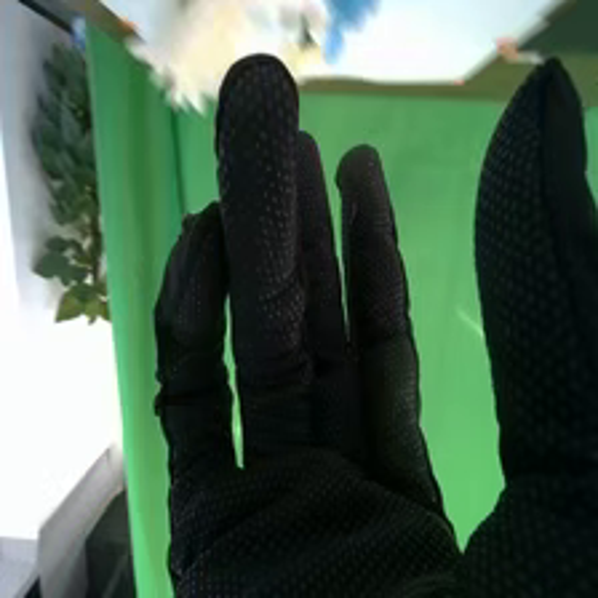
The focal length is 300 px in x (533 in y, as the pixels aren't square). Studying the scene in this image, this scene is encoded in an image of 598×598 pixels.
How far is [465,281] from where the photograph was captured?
39.7 cm

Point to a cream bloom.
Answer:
(193, 46)

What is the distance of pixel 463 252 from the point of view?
15.42 inches
